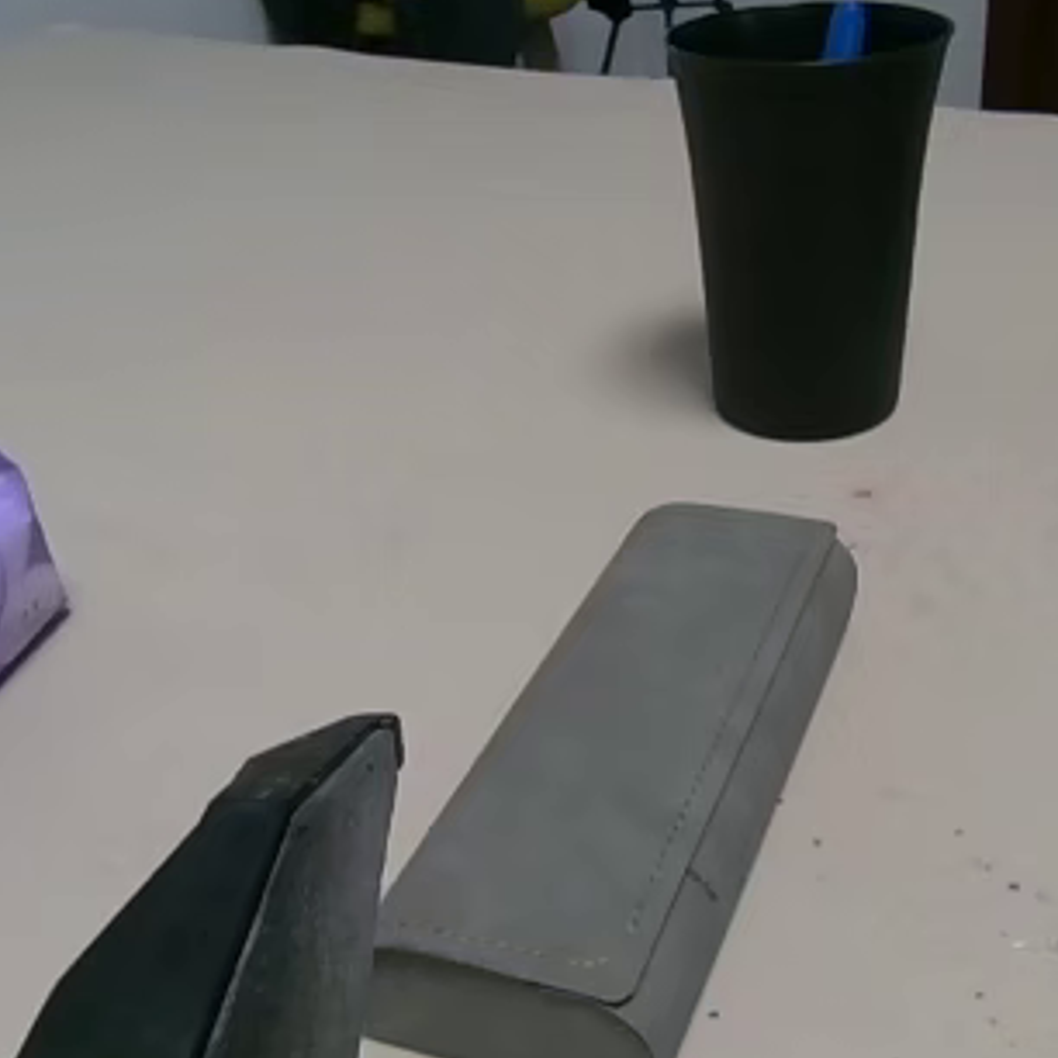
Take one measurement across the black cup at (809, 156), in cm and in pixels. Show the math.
Physical span ~ 13.1 cm
Edges: (809, 5), (809, 437)
Apparent span = 437 - 5 = 432 px
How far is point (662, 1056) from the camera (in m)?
0.220
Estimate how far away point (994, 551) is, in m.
0.359
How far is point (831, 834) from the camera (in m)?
0.274
